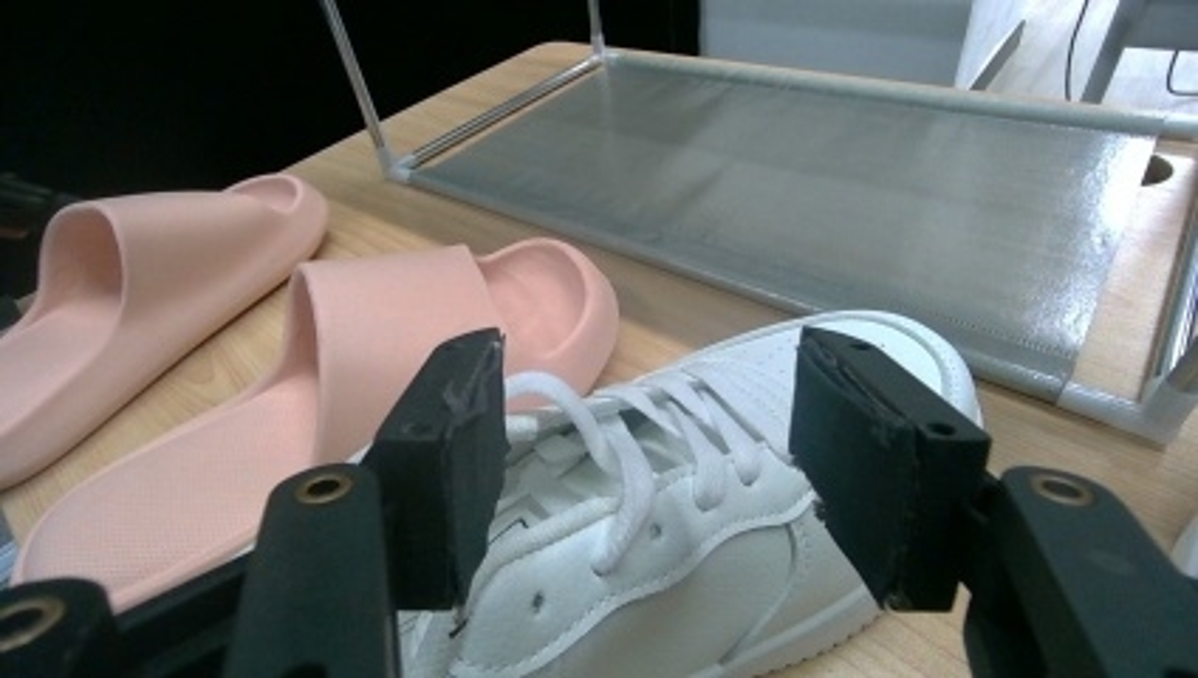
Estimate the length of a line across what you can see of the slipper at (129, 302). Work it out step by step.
Actual span ≈ 9.8 cm
Endpoints: (59, 213), (175, 359)
Span in pixels = √((175 - 59)² + (359 - 213)²) = 186 px
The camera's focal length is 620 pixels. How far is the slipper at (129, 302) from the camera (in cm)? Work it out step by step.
Depth = focal length × actual span / span in pixels = 620 × 9.8 / 186 = 32.7 cm
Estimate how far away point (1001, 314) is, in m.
0.278
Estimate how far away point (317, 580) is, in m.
0.054
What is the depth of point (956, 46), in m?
1.489
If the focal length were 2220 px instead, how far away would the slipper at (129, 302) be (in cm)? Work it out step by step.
Depth = focal length × actual span / span in pixels = 2220 × 9.8 / 186 = 117.0 cm
